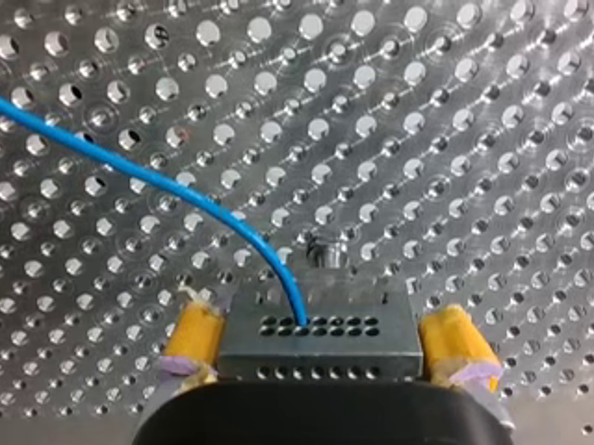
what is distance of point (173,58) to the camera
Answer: Roughly 22.5 cm from the viewpoint.
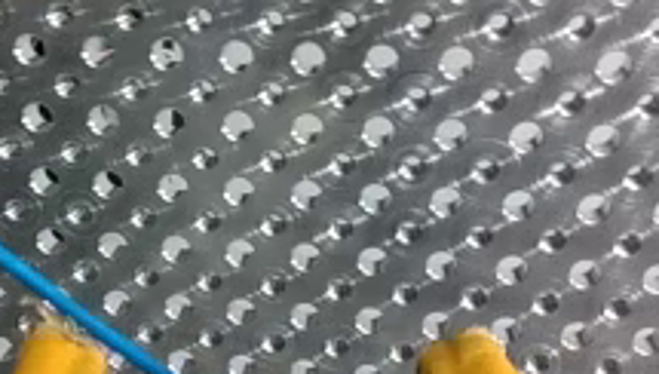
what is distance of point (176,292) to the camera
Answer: Roughly 28.3 cm from the viewpoint.
